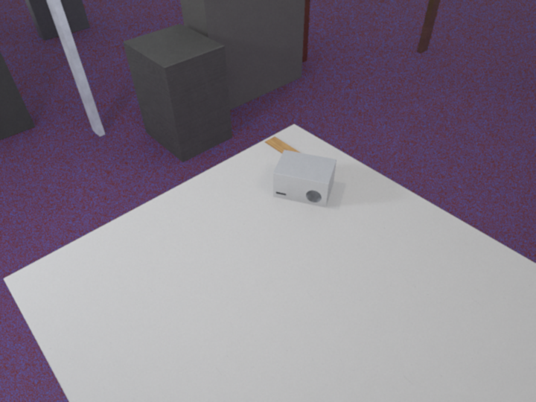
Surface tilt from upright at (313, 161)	90°
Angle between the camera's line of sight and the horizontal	43°
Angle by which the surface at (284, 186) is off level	90°
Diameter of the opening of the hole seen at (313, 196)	3.2 centimetres
